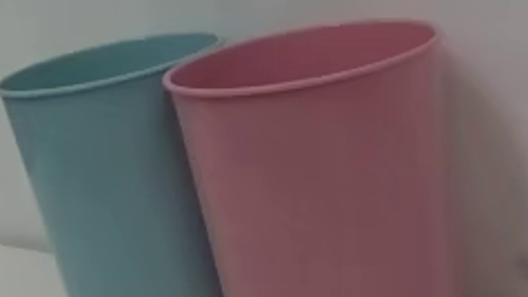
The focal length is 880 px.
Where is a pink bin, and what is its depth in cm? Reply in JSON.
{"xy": [325, 189], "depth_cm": 46.6}
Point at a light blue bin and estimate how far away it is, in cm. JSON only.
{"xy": [103, 156], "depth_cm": 55.9}
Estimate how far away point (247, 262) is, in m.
0.51
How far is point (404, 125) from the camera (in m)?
0.46
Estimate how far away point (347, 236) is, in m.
0.48
